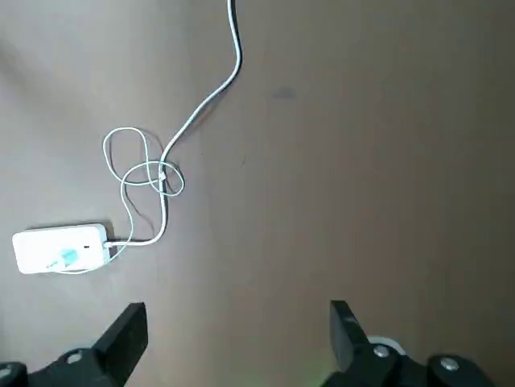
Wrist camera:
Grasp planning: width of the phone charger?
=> My estimate is 9.1 centimeters.
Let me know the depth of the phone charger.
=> About 62.9 centimeters from the camera.
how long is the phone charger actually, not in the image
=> It's about 18.8 centimeters long.
